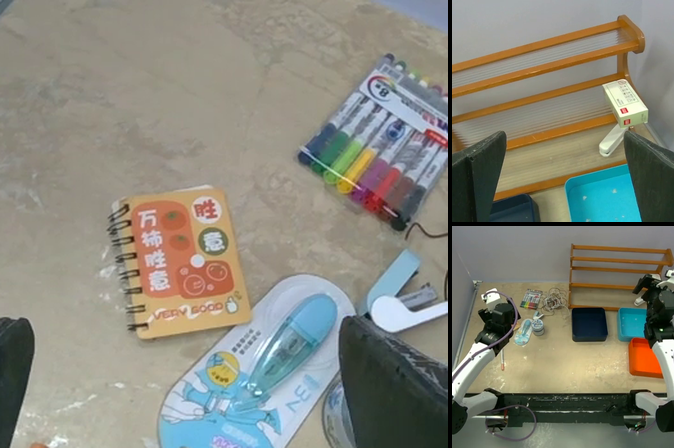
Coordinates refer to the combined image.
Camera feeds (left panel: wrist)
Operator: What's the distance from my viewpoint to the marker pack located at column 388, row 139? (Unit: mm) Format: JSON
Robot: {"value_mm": 450}
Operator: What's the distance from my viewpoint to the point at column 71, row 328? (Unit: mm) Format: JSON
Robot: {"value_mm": 370}
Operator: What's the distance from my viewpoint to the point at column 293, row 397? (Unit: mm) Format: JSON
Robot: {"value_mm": 370}
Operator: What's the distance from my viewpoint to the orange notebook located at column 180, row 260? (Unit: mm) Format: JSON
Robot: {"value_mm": 388}
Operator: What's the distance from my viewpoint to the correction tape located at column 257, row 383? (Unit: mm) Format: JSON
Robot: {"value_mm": 357}
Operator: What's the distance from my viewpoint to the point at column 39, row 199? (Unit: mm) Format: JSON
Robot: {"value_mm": 404}
